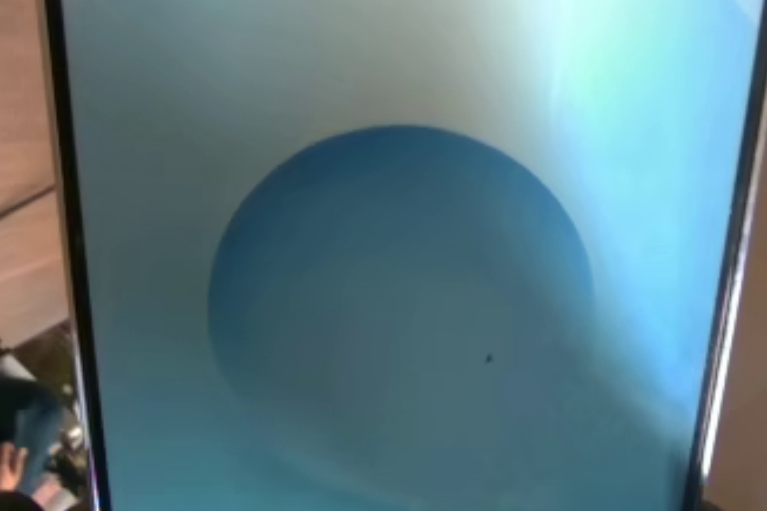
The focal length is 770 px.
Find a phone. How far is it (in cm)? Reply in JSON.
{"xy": [408, 52], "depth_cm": 7.4}
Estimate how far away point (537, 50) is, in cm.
7.3
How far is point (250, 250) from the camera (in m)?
0.080
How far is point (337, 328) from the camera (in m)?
0.083
